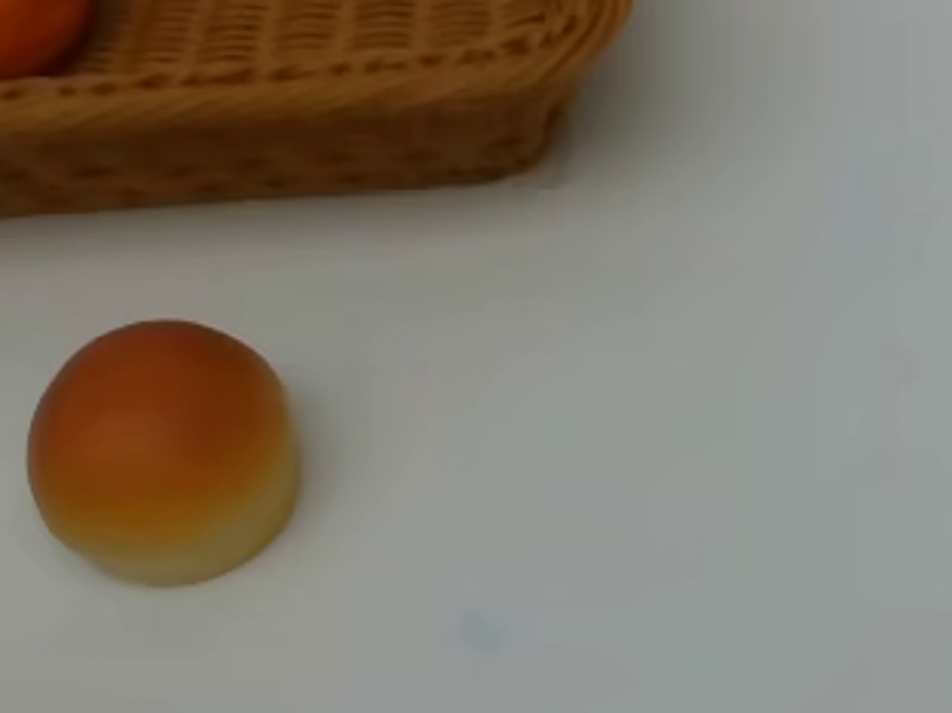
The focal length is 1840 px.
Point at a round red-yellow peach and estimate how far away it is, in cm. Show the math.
Pixel: (163, 451)
Endpoints: (29, 454), (301, 454)
Apparent span = 301 - 29 = 272 px
Real span: about 6.6 cm
Depth = focal length * real span / apparent span = 1840 * 6.6 / 272 = 44.6 cm
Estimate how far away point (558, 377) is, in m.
0.490
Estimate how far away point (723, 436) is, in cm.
46.9
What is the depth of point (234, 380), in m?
0.451
